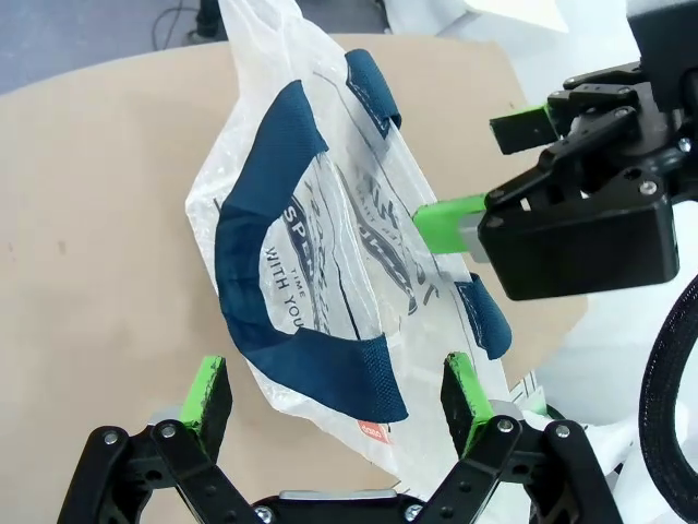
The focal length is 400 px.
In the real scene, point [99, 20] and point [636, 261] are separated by 1709 mm, point to point.
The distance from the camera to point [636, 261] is 86 mm.
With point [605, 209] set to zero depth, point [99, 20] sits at 991 mm.
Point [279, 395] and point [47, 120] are 384 mm apart.
